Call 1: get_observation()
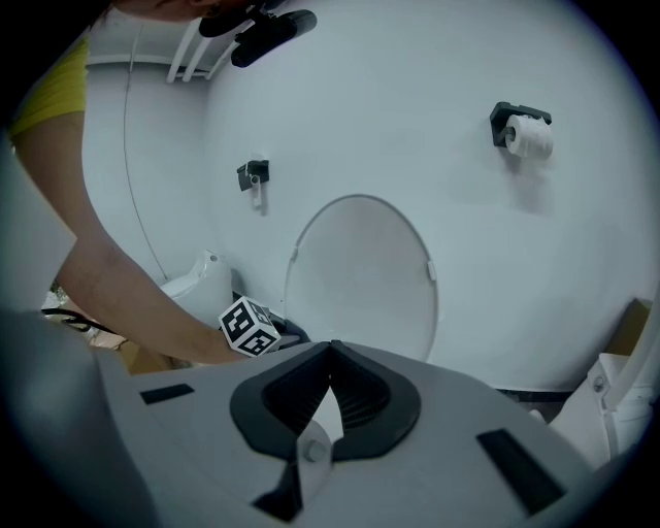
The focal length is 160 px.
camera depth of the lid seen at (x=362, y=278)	29.7cm
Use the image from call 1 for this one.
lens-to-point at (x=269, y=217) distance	82.0cm
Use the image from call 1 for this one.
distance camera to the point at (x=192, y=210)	118.7cm
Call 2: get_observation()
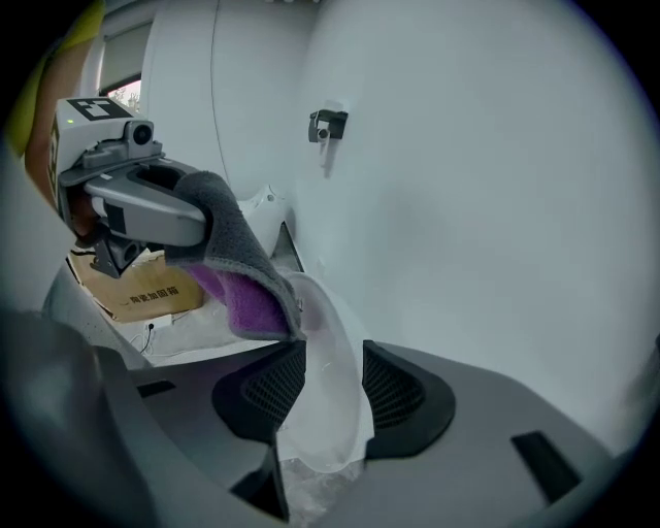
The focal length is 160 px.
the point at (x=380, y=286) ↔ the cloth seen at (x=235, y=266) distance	44.1cm
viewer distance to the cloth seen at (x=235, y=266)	6.0cm
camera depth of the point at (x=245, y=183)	136.8cm
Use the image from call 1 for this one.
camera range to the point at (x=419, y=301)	23.9cm
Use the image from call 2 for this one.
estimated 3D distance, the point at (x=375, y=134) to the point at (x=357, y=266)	43.1cm
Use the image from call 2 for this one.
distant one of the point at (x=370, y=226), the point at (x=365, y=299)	The point at (x=365, y=299)
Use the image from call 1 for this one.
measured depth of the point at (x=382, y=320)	29.2cm
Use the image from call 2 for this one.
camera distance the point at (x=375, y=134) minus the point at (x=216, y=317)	-47.8cm
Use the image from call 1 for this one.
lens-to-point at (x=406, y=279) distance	24.5cm
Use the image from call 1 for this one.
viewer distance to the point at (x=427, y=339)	23.6cm
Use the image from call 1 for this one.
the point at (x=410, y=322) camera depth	25.4cm
